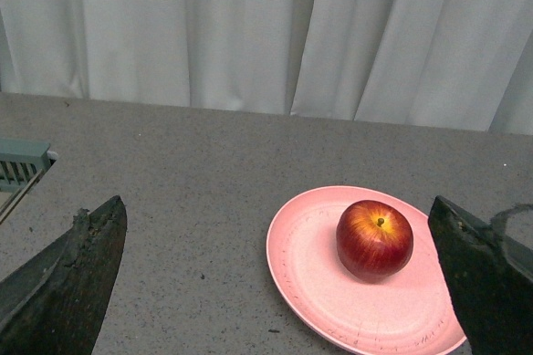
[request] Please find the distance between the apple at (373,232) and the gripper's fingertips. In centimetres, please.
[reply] approx. 31.1 cm
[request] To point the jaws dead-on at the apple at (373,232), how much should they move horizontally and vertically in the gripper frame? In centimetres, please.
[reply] 12.8 cm to the right, 20.2 cm down
